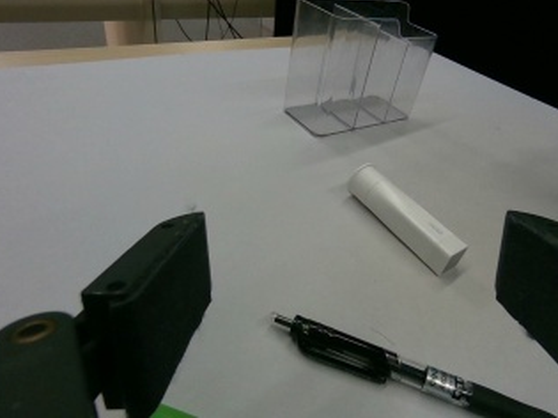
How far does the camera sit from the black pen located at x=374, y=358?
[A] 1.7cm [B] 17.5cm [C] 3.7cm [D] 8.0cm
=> [B] 17.5cm
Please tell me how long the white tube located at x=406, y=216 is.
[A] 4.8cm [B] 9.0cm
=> [B] 9.0cm
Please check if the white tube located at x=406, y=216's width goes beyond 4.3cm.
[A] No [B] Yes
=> [A] No
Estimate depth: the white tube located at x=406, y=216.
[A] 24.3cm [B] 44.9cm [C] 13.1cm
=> [A] 24.3cm
